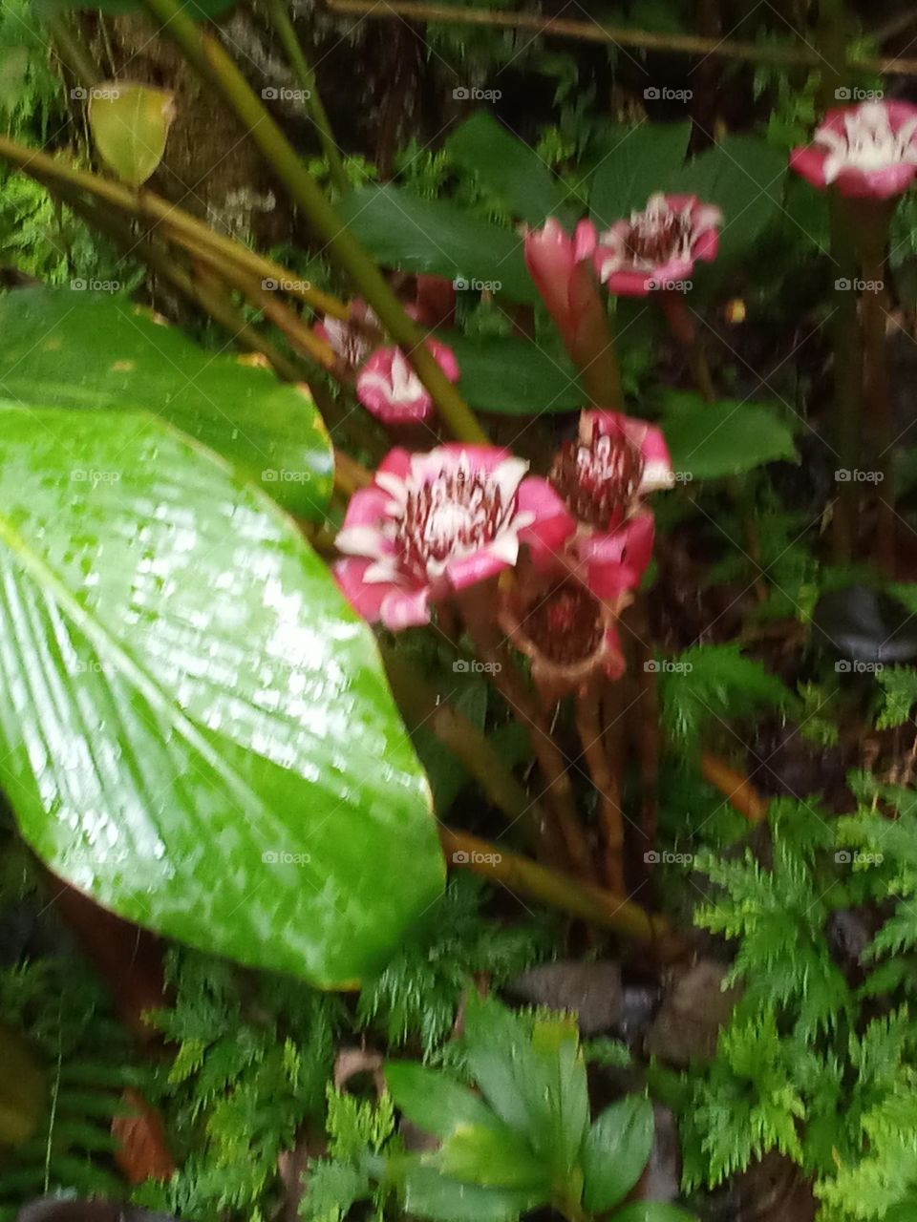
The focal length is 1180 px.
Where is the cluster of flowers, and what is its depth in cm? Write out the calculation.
Position in the image: (506, 518)
Edges: (340, 550), (650, 531)
Span in pixels = √((650 − 340)² + (550 − 531)²) = 311 px
Physical span ≈ 17.3 cm
Distance from the camera = focal length × physical span / span in pixels = 1180 × 17.3 / 311 = 65.6 cm
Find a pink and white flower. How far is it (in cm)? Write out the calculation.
Position in the image: (440, 529)
Edges: (335, 576), (545, 480)
Span in pixels = √((545 − 335)² + (576 − 480)²) = 231 px
Physical span ≈ 12.8 cm
Distance from the camera = focal length × physical span / span in pixels = 1180 × 12.8 / 231 = 65.4 cm
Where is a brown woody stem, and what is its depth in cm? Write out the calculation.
Position in the image: (528, 720)
Edges: (472, 588), (592, 876)
Span in pixels = √((592 − 472)² + (876 − 588)²) = 312 px
Physical span ≈ 18.7 cm
Distance from the camera = focal length × physical span / span in pixels = 1180 × 18.7 / 312 = 70.7 cm
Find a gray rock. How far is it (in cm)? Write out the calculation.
Position in the image: (575, 991)
Edges: (512, 980), (620, 1000)
Span in pixels = √((620 − 512)² + (1000 − 980)²) = 110 px
Physical span ≈ 7.1 cm
Distance from the camera = focal length × physical span / span in pixels = 1180 × 7.1 / 110 = 76.2 cm
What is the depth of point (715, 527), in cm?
87.3
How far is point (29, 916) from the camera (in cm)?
85.8
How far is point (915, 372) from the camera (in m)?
0.872
